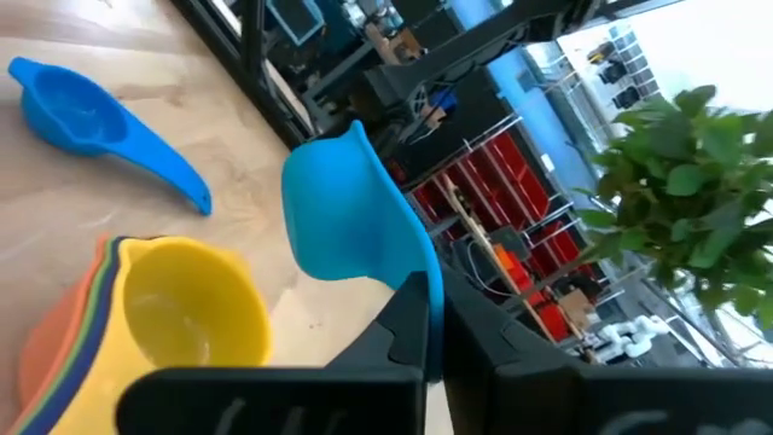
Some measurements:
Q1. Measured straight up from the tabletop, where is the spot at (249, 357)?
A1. 56 millimeters

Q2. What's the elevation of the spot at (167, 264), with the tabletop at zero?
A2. 55 millimeters

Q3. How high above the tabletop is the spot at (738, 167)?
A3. 344 millimeters

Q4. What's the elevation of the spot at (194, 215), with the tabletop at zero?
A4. 0 millimeters

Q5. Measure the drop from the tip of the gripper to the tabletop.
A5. 152 millimeters

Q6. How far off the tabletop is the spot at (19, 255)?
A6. 0 millimeters

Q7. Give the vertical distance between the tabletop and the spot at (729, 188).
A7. 331 millimeters

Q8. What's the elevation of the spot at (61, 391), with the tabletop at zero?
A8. 58 millimeters

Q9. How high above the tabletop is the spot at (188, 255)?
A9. 62 millimeters

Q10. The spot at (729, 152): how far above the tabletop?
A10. 345 millimeters

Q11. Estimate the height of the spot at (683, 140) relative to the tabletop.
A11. 330 millimeters

